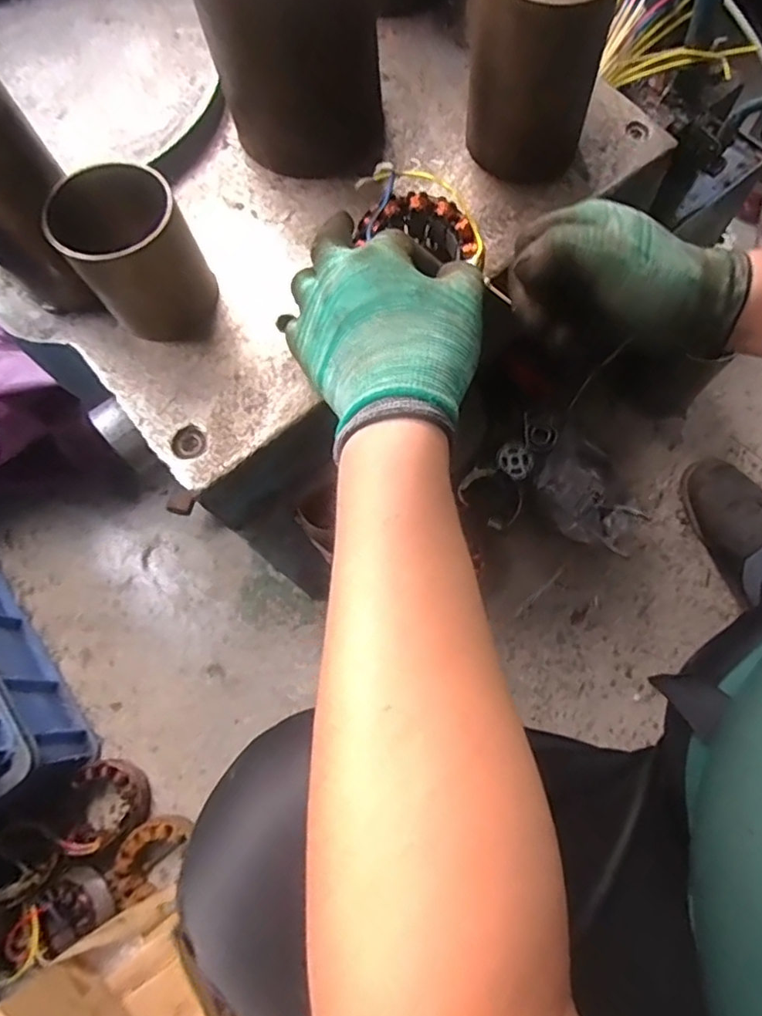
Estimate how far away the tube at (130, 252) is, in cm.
38.1
